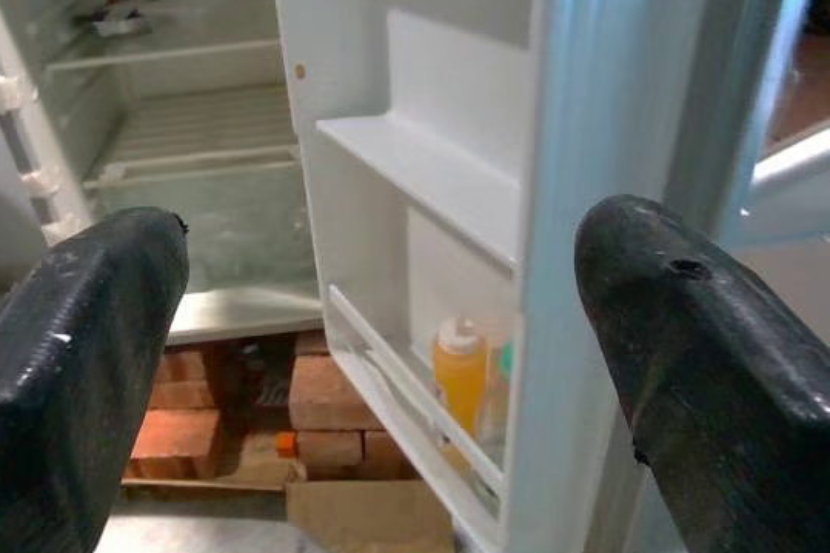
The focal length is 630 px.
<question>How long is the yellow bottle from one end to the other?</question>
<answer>My estimate is 3.7 inches.</answer>
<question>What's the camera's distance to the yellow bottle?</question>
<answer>Roughly 22.4 inches from the viewpoint.</answer>
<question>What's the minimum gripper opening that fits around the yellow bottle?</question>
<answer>I'd say 1.9 inches.</answer>
